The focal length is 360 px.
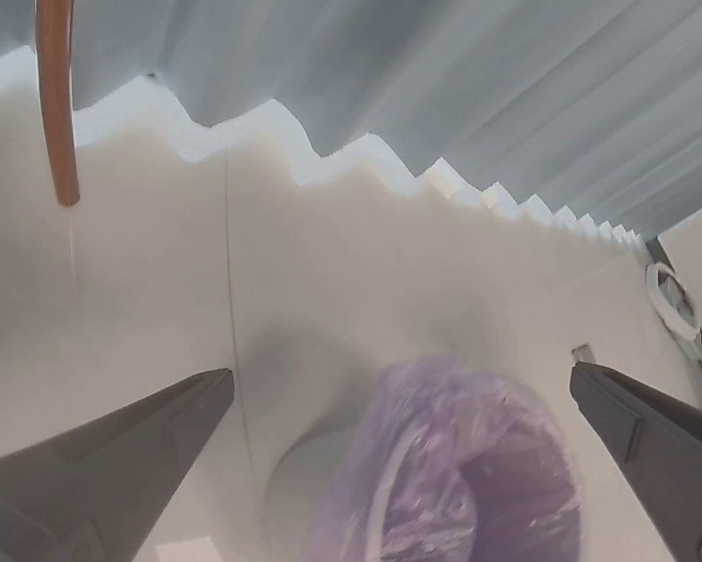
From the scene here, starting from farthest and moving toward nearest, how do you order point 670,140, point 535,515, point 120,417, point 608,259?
point 608,259, point 670,140, point 535,515, point 120,417

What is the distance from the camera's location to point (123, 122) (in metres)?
0.435

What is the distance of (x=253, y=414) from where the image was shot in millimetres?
404

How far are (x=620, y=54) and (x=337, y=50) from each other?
0.495 meters

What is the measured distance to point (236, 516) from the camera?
1.148 feet

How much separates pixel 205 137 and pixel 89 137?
0.545 feet

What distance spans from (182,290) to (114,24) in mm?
302

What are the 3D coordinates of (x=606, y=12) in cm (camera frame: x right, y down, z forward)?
(35.1, -35.3, 33.2)

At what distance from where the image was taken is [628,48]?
1.394ft

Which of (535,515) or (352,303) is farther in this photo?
(352,303)

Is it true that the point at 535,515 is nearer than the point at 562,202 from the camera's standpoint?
Yes

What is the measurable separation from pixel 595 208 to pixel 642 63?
0.710 m

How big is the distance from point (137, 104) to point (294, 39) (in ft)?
0.846

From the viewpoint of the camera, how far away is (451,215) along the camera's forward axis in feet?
2.428

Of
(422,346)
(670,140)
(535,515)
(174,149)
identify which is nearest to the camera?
(535,515)

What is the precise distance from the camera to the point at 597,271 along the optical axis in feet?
3.532

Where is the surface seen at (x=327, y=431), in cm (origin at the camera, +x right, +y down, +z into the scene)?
(-3.0, 18.2, 44.1)

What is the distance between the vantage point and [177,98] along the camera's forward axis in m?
0.453

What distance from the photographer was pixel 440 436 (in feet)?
0.797

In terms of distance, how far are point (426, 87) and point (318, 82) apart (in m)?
0.189

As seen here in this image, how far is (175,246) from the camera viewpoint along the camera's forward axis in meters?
0.425

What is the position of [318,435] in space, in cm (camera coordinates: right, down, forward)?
(-4.1, 18.4, 43.3)

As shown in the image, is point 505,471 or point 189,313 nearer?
point 505,471
